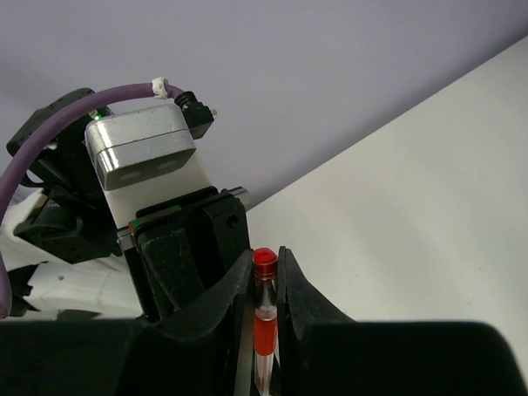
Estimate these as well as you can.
Input: Hey, can you tell me whether the grey box located at 134,147 is to the left of the gripper?
Output: Yes
Input: Looking through the camera, how would the grey box located at 134,147 have to move, left/right, up/down and forward/back, to end up at the small red cap located at 264,256? Use inches. Count right and up and forward as positive.
Output: (2.2, -1.7, -0.6)
